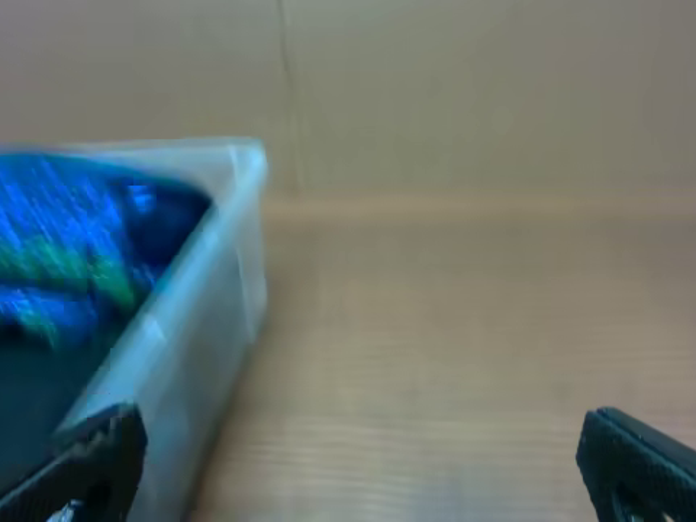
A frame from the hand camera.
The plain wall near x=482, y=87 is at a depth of 56.1 centimeters.
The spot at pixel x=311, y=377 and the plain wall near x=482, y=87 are 40.9 centimeters apart.
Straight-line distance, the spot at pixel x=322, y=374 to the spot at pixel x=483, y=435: 12.2 centimeters.
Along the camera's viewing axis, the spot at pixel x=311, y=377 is 35.1 centimeters out.
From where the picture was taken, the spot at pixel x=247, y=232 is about 35.0 centimeters away.
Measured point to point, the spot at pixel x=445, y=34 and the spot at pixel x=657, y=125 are 28.8 centimeters apart.
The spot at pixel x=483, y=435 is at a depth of 29.6 centimeters.
